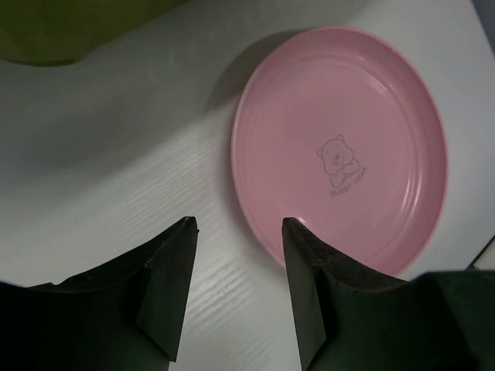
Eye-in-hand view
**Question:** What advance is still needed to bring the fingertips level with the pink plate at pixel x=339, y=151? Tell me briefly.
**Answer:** Still 9cm.

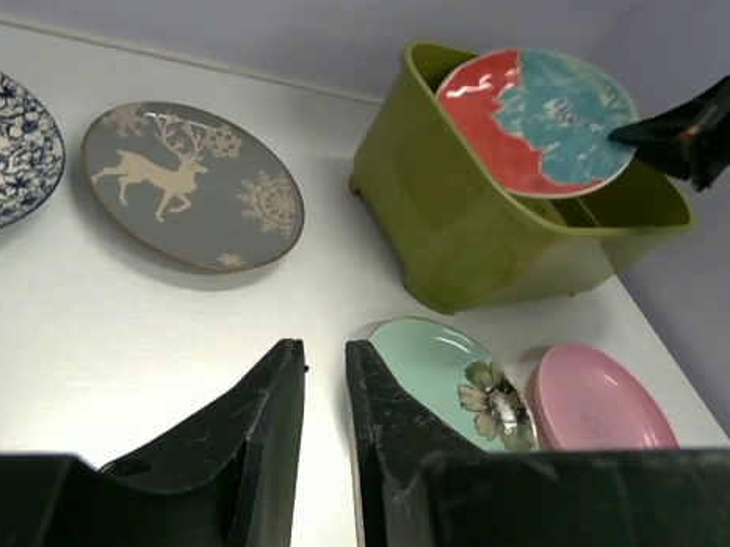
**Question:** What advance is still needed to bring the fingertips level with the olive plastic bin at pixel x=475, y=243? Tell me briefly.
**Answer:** Still 30cm.

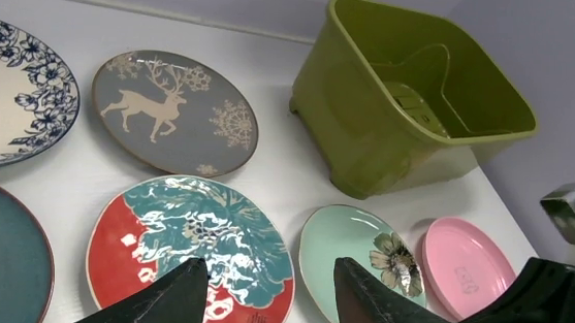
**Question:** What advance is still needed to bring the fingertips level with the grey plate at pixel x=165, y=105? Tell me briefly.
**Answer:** Still 36cm.

